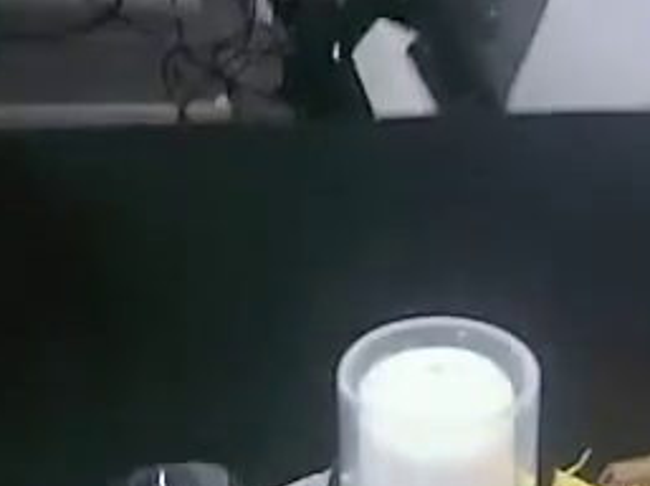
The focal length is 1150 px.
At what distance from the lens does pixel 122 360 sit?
443 millimetres

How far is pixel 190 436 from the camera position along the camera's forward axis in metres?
0.425

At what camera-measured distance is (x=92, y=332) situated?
0.449 meters

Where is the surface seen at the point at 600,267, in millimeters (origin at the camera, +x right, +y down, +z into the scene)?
(127, 11, 520)

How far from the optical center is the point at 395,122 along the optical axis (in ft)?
1.842

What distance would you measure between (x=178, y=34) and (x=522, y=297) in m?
1.228

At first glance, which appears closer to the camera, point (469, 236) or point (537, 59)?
point (469, 236)

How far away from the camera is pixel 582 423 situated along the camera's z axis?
45.6 cm

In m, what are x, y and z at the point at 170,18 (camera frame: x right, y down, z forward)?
(-0.212, -0.312, 1.666)

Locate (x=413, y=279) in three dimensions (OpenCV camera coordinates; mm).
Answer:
(38, 16, 493)

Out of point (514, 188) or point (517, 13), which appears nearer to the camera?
point (514, 188)

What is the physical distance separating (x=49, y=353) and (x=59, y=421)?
31 millimetres

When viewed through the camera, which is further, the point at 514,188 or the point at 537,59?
the point at 537,59

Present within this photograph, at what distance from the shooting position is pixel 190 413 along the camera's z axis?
0.431m

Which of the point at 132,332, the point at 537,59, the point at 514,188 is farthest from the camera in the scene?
the point at 537,59

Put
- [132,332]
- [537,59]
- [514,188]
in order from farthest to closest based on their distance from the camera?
[537,59]
[514,188]
[132,332]

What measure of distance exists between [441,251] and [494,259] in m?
0.024

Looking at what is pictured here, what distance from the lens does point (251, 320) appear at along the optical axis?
46.5cm

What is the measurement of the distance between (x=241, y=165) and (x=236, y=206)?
0.026 metres

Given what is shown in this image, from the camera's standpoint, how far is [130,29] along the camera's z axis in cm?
163.9

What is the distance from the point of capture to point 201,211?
50.0 cm

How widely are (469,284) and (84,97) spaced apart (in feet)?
3.690

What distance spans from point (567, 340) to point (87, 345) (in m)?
0.196
